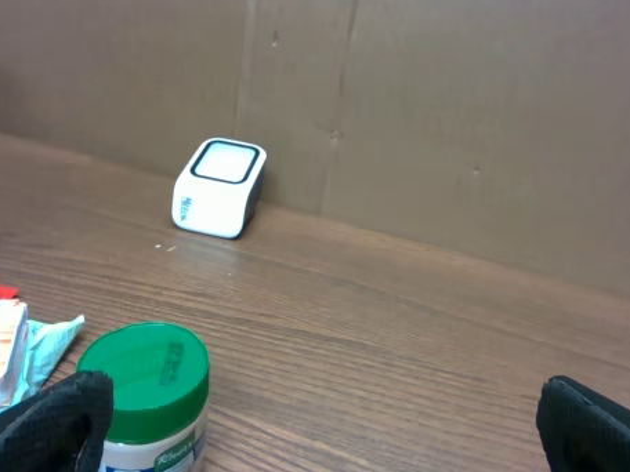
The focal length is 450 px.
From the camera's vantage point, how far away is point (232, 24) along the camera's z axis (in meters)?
0.598

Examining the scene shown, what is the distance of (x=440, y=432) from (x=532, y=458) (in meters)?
0.067

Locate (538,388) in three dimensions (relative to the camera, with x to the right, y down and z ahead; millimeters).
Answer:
(194, 133, 384)

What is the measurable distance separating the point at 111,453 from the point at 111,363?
0.042 meters

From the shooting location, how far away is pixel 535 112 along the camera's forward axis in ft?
1.716

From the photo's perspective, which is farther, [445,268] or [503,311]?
[445,268]

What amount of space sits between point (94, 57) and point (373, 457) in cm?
68.7

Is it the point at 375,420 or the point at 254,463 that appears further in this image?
the point at 375,420

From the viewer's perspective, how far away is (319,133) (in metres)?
0.616

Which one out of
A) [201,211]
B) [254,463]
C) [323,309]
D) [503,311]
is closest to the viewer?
[254,463]

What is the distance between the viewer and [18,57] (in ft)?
2.415

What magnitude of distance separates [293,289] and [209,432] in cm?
19.4

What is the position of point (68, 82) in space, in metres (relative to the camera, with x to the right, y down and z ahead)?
(-0.395, -0.247, 0.722)

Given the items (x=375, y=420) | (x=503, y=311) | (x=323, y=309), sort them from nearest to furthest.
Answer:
1. (x=375, y=420)
2. (x=323, y=309)
3. (x=503, y=311)

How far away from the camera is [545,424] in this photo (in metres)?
0.091

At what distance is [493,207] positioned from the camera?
58.0 centimetres

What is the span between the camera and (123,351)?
0.791 feet

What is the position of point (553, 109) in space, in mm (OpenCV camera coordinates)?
(281, -149, 517)

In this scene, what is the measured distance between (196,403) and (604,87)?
53.1 cm

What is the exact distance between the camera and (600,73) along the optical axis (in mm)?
489

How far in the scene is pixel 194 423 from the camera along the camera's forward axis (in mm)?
235

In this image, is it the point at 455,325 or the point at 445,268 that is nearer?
the point at 455,325

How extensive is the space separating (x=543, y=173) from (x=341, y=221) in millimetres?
273
